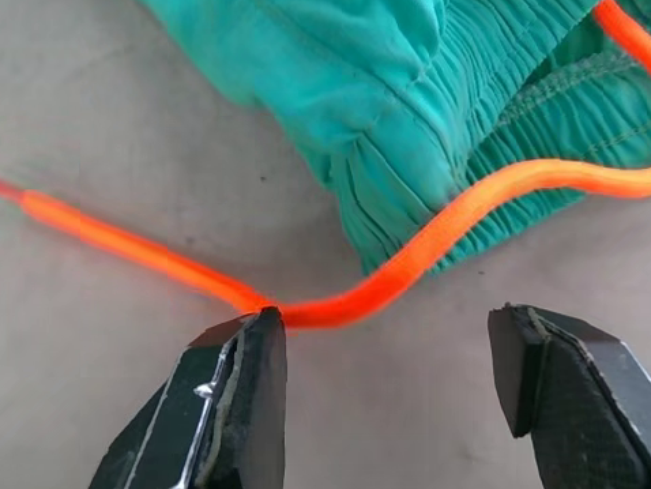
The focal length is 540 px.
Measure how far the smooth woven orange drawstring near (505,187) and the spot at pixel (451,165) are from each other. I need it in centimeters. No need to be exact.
I'd say 1 cm.

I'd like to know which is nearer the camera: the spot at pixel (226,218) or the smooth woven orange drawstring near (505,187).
It's the smooth woven orange drawstring near (505,187).

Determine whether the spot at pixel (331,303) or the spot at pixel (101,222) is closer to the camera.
That would be the spot at pixel (331,303).

